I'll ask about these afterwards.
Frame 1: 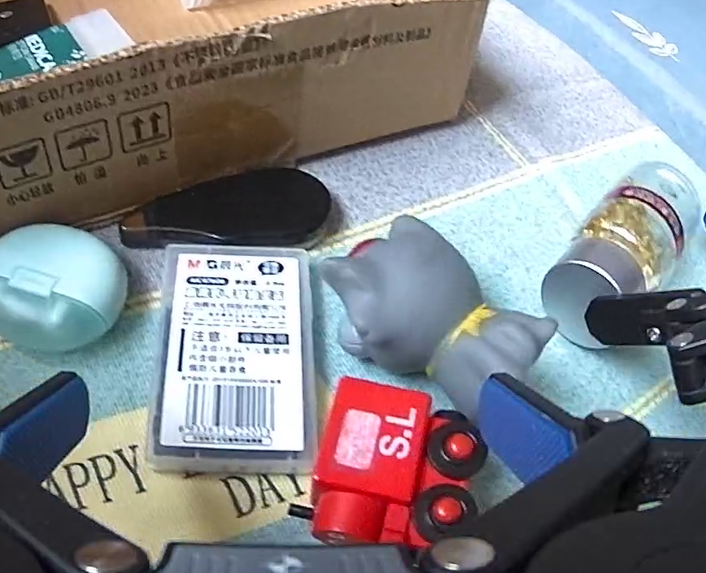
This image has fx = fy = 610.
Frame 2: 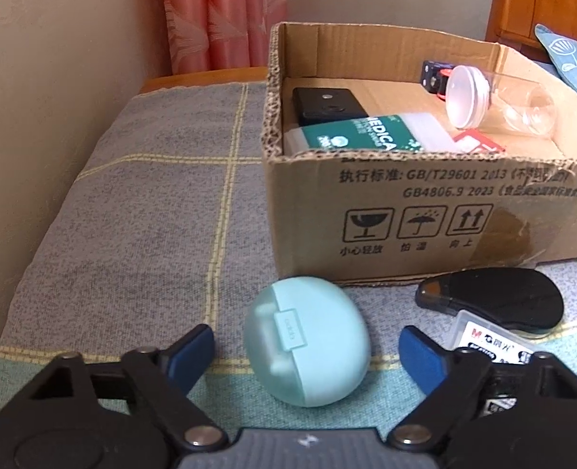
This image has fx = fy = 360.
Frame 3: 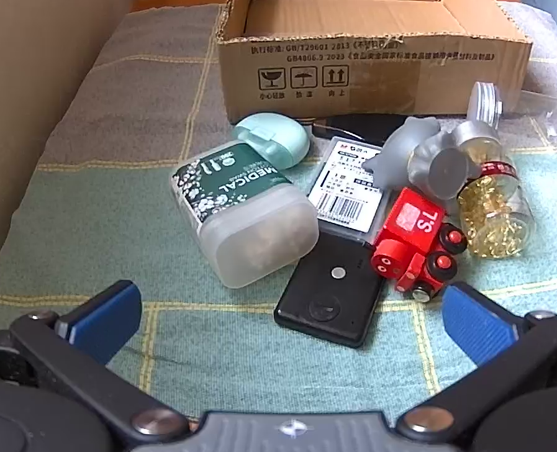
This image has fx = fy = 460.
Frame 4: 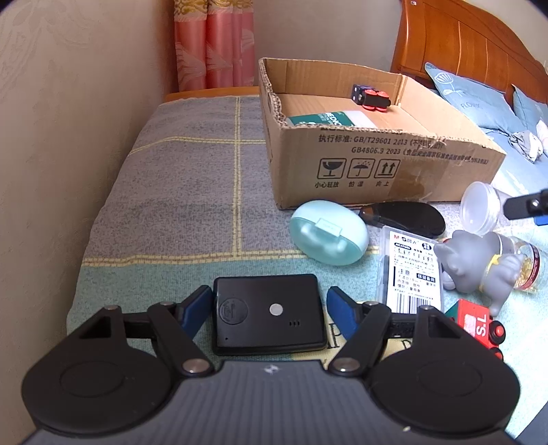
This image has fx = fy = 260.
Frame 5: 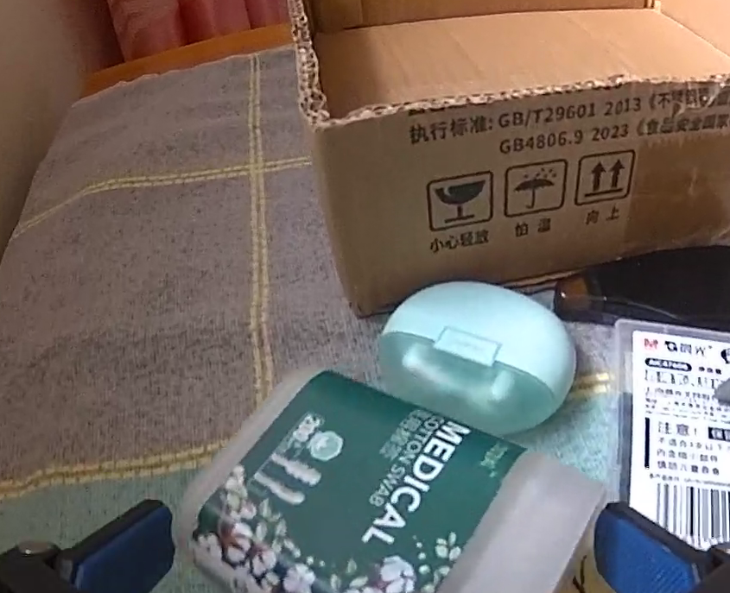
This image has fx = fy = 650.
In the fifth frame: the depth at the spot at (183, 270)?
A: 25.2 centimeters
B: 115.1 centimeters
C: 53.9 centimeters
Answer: A
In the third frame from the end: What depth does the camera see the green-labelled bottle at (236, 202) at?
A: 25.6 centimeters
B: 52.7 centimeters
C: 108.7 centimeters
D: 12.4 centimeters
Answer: A
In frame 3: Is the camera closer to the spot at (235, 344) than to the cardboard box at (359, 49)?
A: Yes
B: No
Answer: A
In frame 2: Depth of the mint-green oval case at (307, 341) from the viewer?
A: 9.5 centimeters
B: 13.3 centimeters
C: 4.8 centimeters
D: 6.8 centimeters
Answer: B
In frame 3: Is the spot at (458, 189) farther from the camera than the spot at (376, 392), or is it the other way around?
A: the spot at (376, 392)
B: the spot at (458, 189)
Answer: B
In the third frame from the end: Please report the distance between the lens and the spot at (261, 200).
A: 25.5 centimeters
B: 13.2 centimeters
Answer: A
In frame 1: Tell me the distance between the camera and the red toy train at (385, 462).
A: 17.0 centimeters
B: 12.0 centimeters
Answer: A
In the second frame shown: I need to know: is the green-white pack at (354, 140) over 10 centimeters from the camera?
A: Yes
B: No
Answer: A
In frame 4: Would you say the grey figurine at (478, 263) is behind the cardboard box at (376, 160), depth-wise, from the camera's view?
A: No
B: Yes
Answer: A
